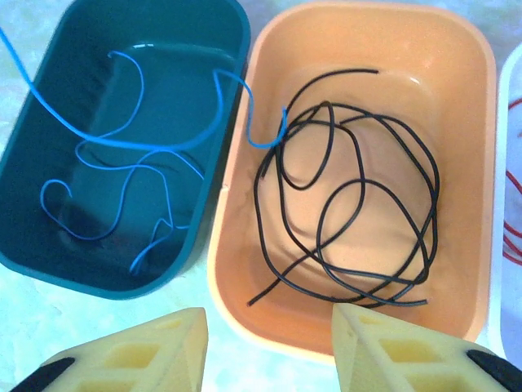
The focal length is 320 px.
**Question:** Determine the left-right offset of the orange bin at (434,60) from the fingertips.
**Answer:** Something like 5.2 in right.

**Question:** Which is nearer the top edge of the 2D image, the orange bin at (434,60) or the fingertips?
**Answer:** The orange bin at (434,60) is nearer the top of the 2D image than the fingertips.

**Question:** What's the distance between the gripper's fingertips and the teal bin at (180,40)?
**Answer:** 11.5 in away.

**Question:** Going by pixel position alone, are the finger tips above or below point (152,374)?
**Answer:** In the image, the finger tips are above point (152,374).

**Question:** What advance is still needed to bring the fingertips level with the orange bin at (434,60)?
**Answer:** 7.9 in.

